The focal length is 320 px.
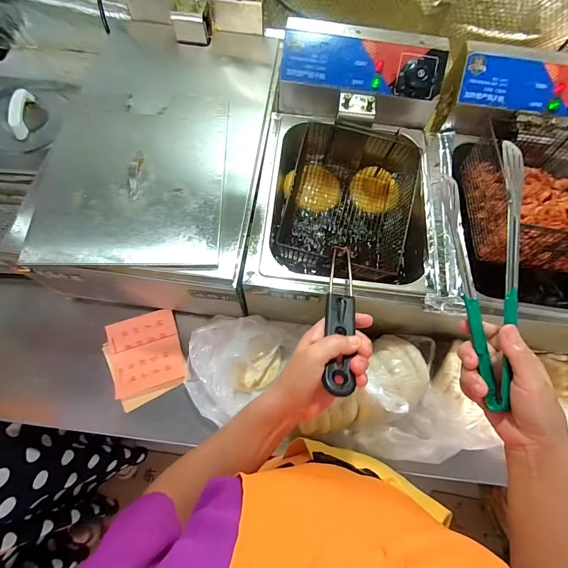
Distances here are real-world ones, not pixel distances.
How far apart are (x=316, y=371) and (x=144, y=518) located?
194 millimetres

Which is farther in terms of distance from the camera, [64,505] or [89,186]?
[64,505]

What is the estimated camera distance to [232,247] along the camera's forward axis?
0.478 meters

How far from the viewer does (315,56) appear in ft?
1.760

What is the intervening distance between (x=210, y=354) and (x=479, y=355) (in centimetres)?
39.4

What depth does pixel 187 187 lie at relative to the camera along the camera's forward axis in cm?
50.2

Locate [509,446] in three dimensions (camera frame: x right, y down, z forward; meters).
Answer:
(0.232, 0.167, 0.333)

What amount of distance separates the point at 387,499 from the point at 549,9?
1.019 m

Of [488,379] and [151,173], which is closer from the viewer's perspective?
[488,379]

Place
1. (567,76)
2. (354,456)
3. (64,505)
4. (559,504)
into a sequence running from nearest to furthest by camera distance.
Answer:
(559,504) → (354,456) → (567,76) → (64,505)

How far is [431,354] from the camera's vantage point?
0.550 meters

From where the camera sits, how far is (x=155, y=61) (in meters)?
0.721

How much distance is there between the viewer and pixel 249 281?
1.548 ft

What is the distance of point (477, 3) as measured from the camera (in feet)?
2.344

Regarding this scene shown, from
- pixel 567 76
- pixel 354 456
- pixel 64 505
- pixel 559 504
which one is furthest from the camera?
pixel 64 505

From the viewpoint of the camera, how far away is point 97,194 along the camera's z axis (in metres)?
0.482

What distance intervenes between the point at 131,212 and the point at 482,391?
0.501m

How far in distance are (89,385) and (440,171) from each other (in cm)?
95.4

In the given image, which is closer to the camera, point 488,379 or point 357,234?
point 488,379

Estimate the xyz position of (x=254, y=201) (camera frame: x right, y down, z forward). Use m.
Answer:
(-0.047, -0.133, 0.523)

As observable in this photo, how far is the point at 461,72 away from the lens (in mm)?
539

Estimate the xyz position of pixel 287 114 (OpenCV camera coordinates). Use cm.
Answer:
(0.7, -31.2, 60.0)

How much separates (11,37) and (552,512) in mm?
1525
